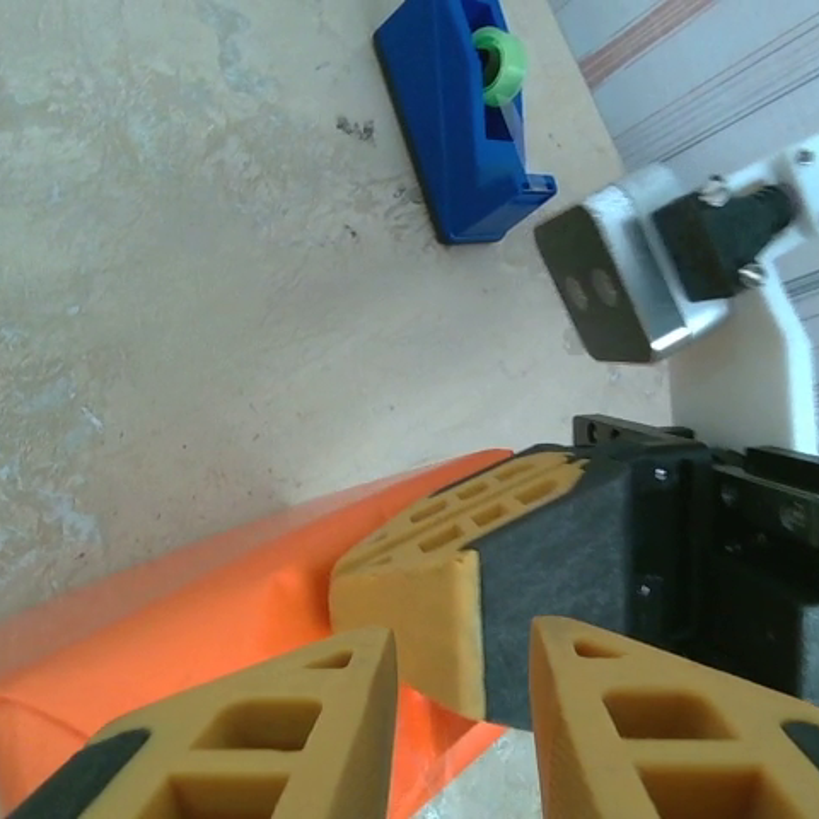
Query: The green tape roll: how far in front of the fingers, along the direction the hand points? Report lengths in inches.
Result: 15.4 inches
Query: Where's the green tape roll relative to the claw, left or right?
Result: right
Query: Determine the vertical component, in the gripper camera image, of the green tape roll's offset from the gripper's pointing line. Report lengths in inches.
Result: up 3.5 inches
